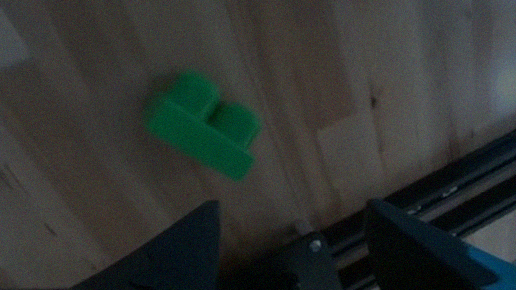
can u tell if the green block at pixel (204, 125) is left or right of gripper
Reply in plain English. Left!
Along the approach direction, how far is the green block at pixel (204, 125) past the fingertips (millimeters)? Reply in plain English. 91 millimetres or so.
